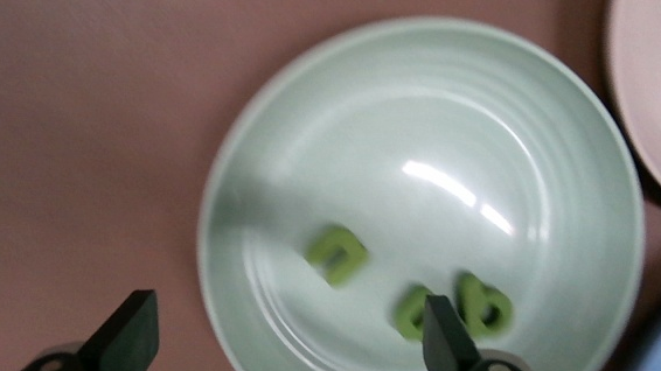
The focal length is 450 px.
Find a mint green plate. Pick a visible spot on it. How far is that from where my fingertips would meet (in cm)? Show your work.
Where the fingertips would meet: at (291, 315), depth ≈ 16.4 cm
Mint green plate: at (442, 139), depth ≈ 21.6 cm
Forward = object depth - fingertip depth = 21.6 - 16.4 = 5.2 cm
Right of the fingertips ≈ 6.8 cm
Down from the fingertips ≈ -6.5 cm
Distance = sqrt(forward^2 + right^2 + down^2) = sqrt(5.2^2 + 6.8^2 + (-6.5)^2) = 10.7 cm
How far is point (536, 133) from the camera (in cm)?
21.4
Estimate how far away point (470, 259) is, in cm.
22.3
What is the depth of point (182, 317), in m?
0.22
